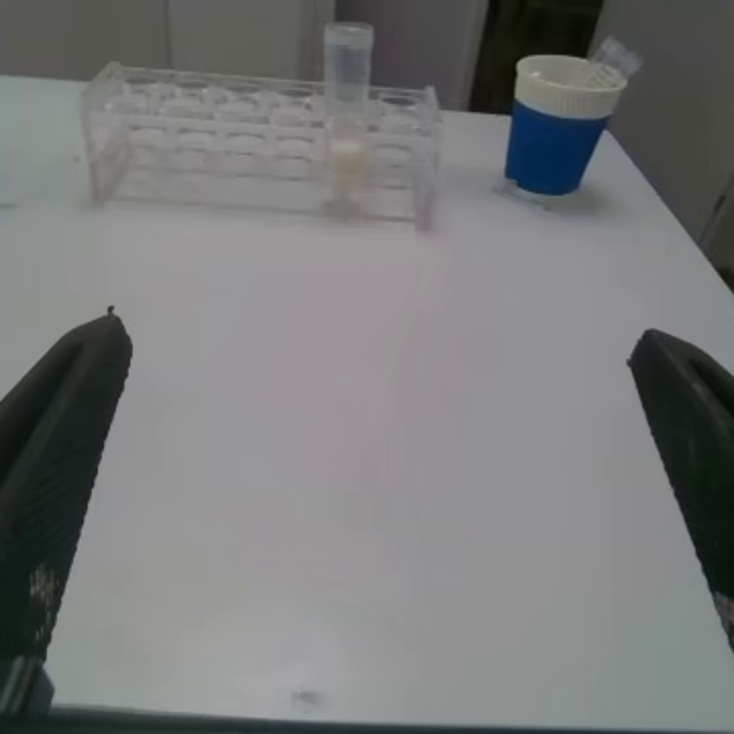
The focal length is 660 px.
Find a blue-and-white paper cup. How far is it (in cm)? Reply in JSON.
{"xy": [567, 88], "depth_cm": 44.8}
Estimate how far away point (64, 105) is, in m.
0.597
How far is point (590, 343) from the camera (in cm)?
38.1
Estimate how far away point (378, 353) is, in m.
0.361
